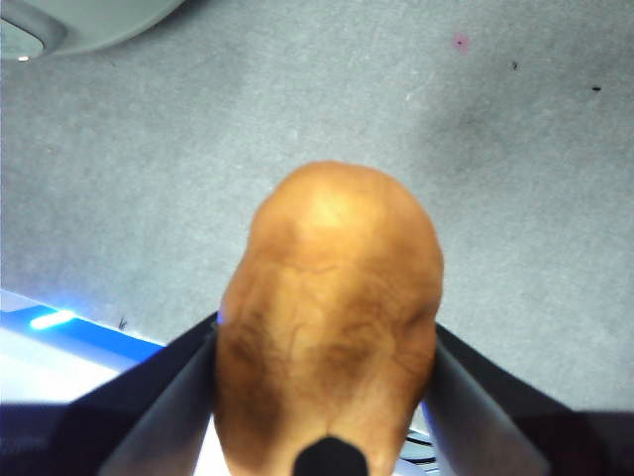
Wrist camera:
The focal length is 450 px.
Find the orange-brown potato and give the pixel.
331,258
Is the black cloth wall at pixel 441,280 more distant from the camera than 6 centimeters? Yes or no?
black cloth wall not found
